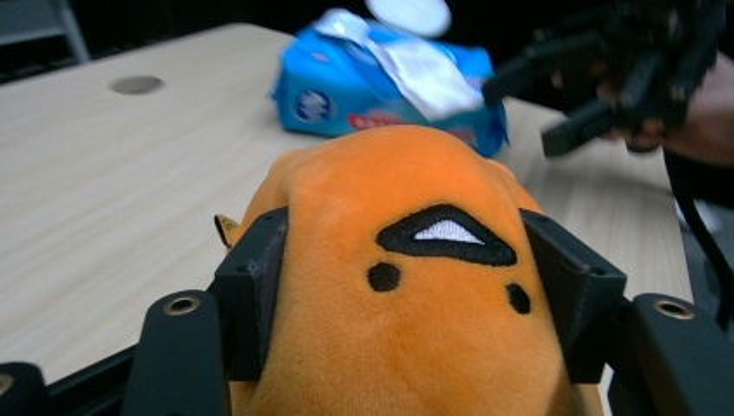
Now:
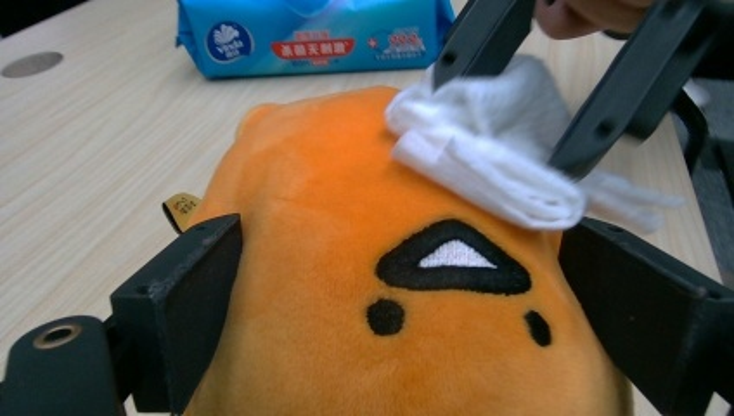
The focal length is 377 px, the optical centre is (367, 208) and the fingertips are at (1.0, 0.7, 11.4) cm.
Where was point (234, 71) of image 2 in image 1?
[312, 129]
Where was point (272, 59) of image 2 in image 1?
[346, 127]
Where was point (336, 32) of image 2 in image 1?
[406, 117]
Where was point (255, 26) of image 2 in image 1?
[339, 99]
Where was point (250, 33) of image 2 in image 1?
[333, 103]
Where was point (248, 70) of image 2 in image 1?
[324, 130]
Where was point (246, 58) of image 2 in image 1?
[325, 121]
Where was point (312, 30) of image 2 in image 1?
[384, 111]
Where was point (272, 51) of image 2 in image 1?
[348, 120]
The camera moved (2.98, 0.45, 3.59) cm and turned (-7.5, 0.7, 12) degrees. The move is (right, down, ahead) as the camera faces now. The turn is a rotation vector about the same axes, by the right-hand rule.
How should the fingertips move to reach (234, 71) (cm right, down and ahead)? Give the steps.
Match in image 1: (312, 129)
Lens distortion: small
Without the rotation = (312, 129) rotated by (7.5, -0.7, -12) degrees = (284, 90)
Shift in x = 284 - 234 = 50 px
Pixels from centre = 284 - 367 = -83 px
Depth = (focal length × move right - pixels from centre × move ahead) / shift = (377 × 2.98 - (-83) × 3.59) / 50 = (1123.46 - (-297.97)) / 50 = 1421.43 / 50 = 28.4 cm
Right of the camera = (x - centre x) × depth / focal length = (234 - 367) × 28.4 / 377 = -10.0 cm
Down from the camera = (y - centre y) × depth / focal length = (71 - 208) × 28.4 / 377 = -10.3 cm
From the fingertips = (right, down, depth) - fingertips = (-10.0, -10.3, 28.4) - (1.0, 0.7, 11.4) = (-11.0, -11.0, 17.0) cm
If I closed now, would that point be between the fingertips? no
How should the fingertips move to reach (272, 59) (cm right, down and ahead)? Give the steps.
Match in image 1: (346, 127)
Lens distortion: small
Without the rotation = (346, 127) rotated by (7.5, -0.7, -12) degrees = (318, 81)
Shift in x = 318 - 272 = 46 px
Pixels from centre = 318 - 367 = -49 px
Depth = (focal length × move right - pixels from centre × move ahead) / shift = (377 × 2.98 - (-49) × 3.59) / 46 = (1123.46 - (-175.91)) / 46 = 1299.37 / 46 = 28.2 cm
Right of the camera = (x - centre x) × depth / focal length = (272 - 367) × 28.2 / 377 = -7.1 cm
Down from the camera = (y - centre y) × depth / focal length = (59 - 208) × 28.2 / 377 = -11.1 cm
From the fingertips = (right, down, depth) - fingertips = (-7.1, -11.1, 28.2) - (1.0, 0.7, 11.4) = (-8.1, -11.8, 16.8) cm
If I closed now, would that point be between the fingertips? no
